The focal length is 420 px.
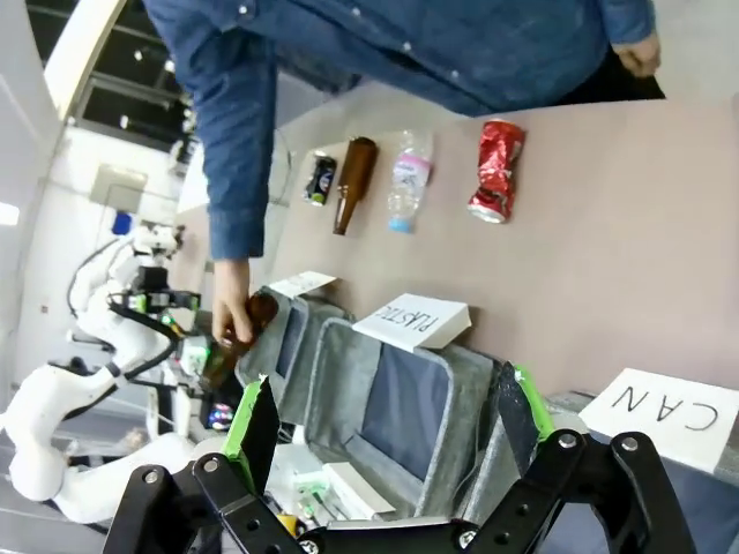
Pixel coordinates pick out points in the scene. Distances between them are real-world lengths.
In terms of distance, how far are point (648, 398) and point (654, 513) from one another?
11.01 inches

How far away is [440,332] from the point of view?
48.7cm

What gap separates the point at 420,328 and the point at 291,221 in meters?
0.656

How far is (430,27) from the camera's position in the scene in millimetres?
397

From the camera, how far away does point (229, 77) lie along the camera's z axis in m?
0.511

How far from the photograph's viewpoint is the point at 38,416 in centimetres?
61.2

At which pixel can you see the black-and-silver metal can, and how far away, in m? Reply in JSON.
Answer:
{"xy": [321, 179], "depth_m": 0.916}

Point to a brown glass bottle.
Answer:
(256, 313)

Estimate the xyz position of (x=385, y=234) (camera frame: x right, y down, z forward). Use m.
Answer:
(0.028, -0.086, 0.725)

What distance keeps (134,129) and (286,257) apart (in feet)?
14.522

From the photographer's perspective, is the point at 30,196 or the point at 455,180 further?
the point at 30,196

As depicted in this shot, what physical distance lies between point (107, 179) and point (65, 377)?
4.568 metres

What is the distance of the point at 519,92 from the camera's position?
0.495 metres

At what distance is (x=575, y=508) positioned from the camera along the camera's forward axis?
0.358 metres

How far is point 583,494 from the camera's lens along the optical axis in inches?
3.60

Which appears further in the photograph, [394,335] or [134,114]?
[134,114]

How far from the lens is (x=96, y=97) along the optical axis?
380.5 cm

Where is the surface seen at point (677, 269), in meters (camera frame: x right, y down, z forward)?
(0.300, -0.015, 0.333)

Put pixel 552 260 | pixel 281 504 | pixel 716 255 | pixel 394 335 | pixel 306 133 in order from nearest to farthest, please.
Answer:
pixel 716 255 → pixel 552 260 → pixel 394 335 → pixel 281 504 → pixel 306 133
